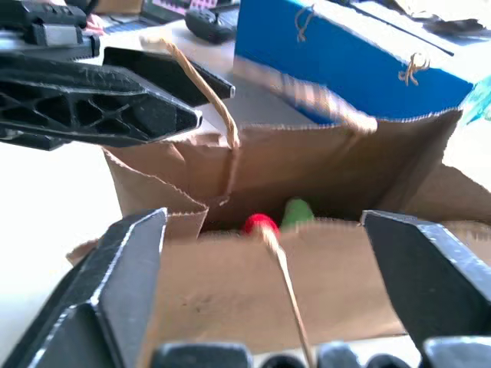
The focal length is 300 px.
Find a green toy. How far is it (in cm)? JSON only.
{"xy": [297, 212], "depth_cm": 22.1}
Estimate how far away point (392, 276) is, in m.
0.086
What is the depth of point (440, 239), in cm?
7.1
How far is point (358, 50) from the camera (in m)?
0.351
